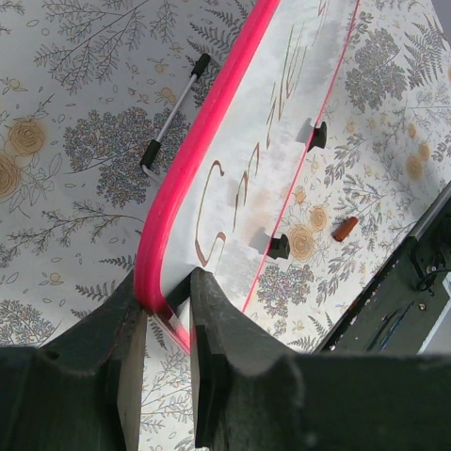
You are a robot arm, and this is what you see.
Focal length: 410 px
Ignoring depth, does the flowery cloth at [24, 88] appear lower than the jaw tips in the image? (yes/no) No.
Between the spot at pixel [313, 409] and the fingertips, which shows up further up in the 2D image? The fingertips.
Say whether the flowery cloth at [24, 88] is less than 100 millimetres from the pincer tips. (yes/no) No.
